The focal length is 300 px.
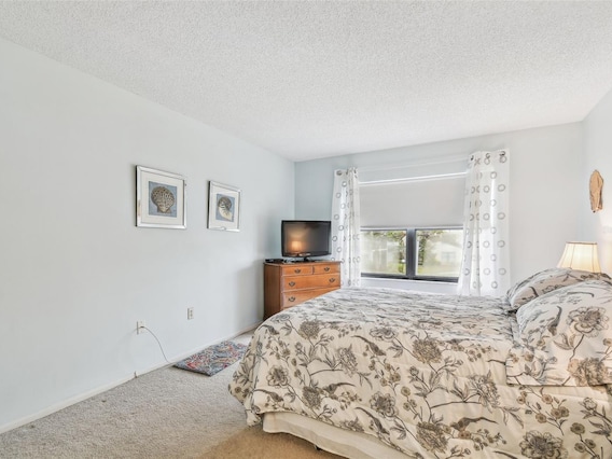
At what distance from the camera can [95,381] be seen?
2324 millimetres

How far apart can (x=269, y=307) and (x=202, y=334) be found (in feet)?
3.42

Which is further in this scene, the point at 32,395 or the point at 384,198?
the point at 384,198

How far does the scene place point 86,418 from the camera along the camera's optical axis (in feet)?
6.57

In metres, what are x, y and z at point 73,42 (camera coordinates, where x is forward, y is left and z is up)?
(1.93, 1.51, 1.21)

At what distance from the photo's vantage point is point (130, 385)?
246 cm

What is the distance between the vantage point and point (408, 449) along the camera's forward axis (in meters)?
1.47

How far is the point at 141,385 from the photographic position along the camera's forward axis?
2466 millimetres

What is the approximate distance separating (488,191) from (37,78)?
14.5ft

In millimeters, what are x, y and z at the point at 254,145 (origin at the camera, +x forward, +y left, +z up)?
(4110, 701, 1131)

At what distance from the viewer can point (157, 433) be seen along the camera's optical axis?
1863 mm

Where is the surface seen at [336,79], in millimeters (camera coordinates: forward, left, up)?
(2397, -237, 1179)

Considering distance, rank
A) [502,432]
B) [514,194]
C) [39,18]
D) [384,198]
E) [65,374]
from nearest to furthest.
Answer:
[502,432] < [39,18] < [65,374] < [514,194] < [384,198]

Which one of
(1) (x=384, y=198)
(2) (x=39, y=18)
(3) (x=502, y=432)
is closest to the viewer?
(3) (x=502, y=432)

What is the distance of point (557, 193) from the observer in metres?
3.48

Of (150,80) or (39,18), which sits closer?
(39,18)

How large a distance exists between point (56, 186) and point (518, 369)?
2.97 m

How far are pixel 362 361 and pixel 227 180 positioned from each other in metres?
2.72

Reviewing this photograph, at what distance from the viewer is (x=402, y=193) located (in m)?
4.29

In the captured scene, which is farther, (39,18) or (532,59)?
(532,59)

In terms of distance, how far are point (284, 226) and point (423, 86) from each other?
243cm

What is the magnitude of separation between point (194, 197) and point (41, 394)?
1976 millimetres

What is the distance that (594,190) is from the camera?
9.39 feet
